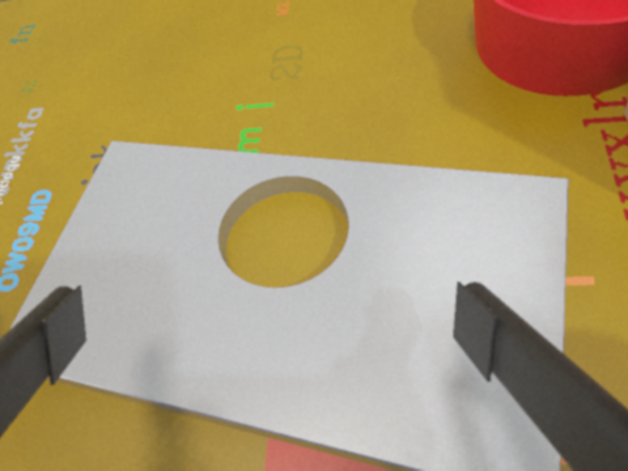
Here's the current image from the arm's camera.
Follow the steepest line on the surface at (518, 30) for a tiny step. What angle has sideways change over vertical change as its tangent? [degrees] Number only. 6
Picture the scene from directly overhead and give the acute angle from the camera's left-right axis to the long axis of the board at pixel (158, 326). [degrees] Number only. 14
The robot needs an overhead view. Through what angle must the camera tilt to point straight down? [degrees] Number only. 34
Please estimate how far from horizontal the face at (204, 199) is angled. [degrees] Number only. 0
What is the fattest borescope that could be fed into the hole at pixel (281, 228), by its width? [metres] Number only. 0.051
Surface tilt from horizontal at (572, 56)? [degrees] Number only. 83
